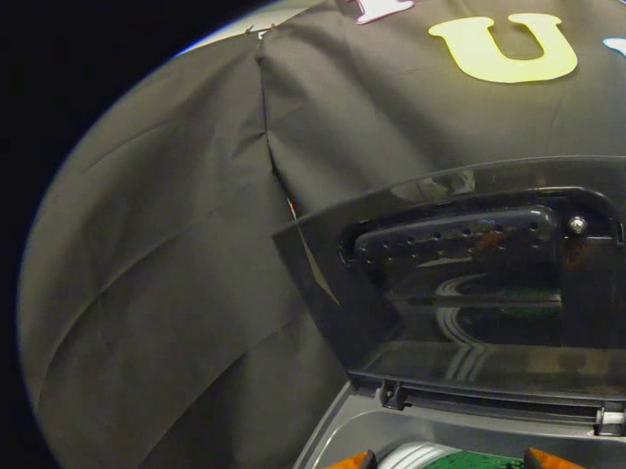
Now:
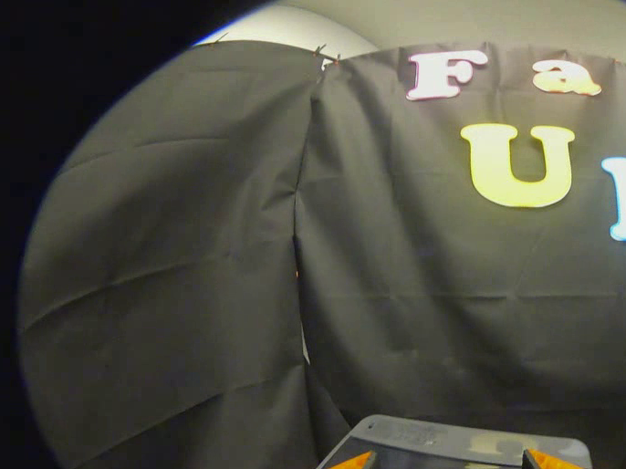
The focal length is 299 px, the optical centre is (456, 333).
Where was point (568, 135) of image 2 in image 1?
[553, 19]
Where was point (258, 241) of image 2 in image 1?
[238, 188]
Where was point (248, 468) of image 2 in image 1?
[290, 423]
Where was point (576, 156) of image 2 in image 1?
[571, 36]
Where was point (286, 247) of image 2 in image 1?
[269, 183]
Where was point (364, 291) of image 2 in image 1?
hidden
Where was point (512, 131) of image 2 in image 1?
[487, 21]
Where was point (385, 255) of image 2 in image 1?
[381, 161]
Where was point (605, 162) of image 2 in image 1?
[607, 41]
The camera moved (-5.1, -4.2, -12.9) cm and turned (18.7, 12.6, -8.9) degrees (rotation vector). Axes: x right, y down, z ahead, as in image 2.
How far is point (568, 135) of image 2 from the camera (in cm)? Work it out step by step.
Match in image 1: (553, 19)
Lens distortion: too large to triangulate
Depth by eye ≈ 65.0 cm
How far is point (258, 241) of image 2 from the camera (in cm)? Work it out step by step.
Match in image 1: (238, 188)
Lens distortion: too large to triangulate
Depth by eye ≈ 57.9 cm
